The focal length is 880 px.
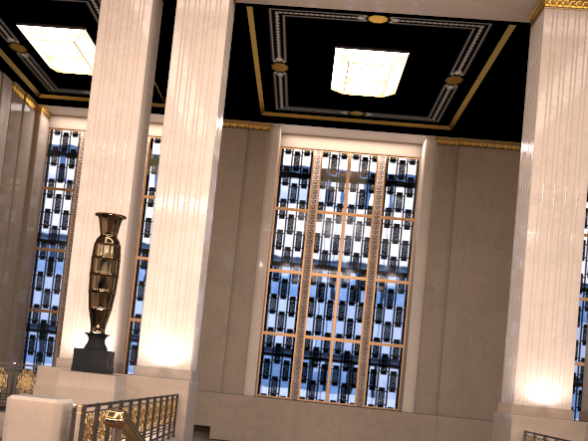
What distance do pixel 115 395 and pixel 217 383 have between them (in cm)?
826

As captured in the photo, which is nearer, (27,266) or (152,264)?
(152,264)

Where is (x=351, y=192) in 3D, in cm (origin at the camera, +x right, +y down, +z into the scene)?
(121, -57, 1895)

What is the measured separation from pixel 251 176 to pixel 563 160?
812 centimetres

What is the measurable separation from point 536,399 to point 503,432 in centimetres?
57

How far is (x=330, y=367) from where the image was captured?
59.9 feet

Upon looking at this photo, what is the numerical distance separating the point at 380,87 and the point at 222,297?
5.34 meters

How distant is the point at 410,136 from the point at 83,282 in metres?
9.35

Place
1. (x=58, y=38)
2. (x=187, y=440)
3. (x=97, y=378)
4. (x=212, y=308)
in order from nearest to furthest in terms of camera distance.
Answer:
(x=97, y=378), (x=187, y=440), (x=58, y=38), (x=212, y=308)

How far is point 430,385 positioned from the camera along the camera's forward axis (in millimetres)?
17608

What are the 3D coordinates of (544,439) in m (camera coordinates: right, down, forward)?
(2.76, 2.42, 9.70)

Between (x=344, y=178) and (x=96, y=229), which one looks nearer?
(x=96, y=229)

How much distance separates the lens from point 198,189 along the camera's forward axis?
1145 centimetres

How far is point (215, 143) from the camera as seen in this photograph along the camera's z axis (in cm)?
1170

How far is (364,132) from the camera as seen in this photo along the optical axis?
18639 mm

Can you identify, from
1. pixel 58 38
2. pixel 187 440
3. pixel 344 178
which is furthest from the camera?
pixel 344 178

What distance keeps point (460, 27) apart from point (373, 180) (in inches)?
234

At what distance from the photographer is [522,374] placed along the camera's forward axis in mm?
11008

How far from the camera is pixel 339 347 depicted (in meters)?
18.4

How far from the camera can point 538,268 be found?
1126 cm

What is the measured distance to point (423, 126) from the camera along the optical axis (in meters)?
18.3

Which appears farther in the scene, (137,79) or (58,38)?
(58,38)

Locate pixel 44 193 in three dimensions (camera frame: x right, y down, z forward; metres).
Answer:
(-5.44, -0.59, 18.98)
